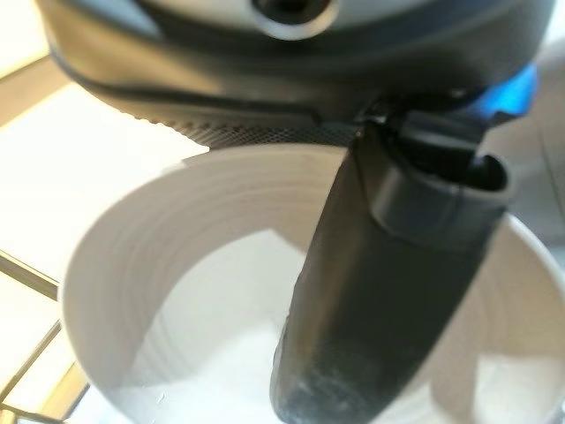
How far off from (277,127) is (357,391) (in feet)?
0.249

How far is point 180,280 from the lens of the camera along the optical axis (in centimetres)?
13.5

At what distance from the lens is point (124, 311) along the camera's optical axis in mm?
125

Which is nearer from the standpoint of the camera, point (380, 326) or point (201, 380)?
point (380, 326)

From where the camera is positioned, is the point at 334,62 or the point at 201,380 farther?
the point at 201,380

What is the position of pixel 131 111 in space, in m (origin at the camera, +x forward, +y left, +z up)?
(0.062, 0.038, 0.026)

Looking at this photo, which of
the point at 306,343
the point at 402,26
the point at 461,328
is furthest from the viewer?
the point at 461,328

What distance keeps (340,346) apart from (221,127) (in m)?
0.065

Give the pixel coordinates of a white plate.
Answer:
[177,265]

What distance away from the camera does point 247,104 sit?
60mm

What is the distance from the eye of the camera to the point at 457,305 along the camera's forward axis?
6.1 centimetres

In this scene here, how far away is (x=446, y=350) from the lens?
0.114m

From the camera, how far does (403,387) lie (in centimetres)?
7.3

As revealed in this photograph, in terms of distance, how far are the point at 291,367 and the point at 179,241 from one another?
0.242 feet

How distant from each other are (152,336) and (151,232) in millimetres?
61

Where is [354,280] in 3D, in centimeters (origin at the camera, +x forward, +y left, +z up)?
(6.0, -1.3, -1.3)

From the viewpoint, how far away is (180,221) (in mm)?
112

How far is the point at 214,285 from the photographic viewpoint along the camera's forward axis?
13.8 centimetres
